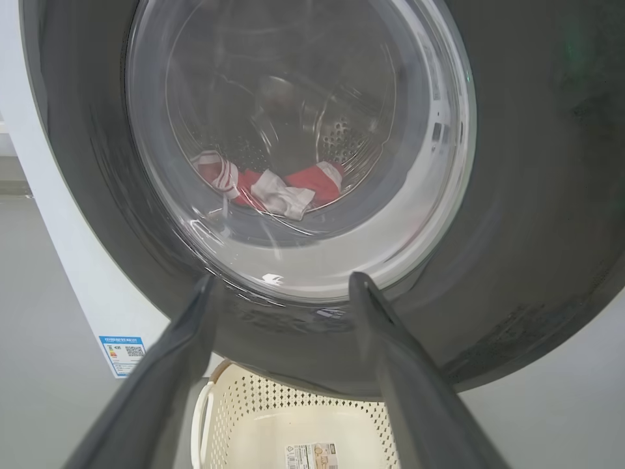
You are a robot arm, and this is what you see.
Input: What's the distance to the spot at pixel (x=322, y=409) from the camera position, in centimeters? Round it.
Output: 55
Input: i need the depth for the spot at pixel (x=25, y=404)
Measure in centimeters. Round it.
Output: 51
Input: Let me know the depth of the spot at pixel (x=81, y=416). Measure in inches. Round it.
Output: 20
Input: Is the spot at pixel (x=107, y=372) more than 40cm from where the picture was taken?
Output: yes
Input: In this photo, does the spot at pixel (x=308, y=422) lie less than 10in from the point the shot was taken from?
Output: no
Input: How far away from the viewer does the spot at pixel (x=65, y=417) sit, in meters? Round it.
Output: 0.50
